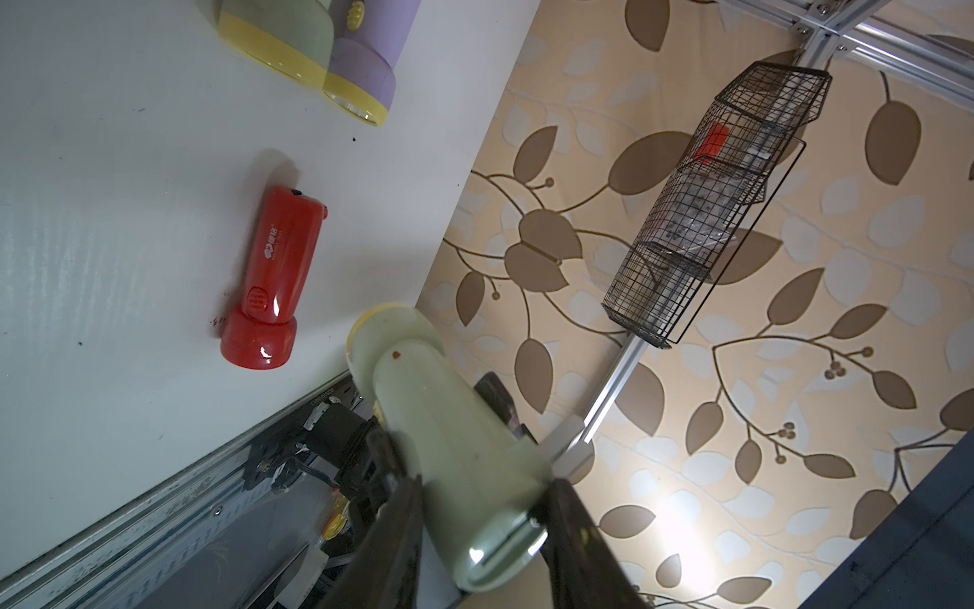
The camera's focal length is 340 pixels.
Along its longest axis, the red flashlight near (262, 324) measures 121 millimetres.
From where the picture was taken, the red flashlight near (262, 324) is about 240 millimetres away.
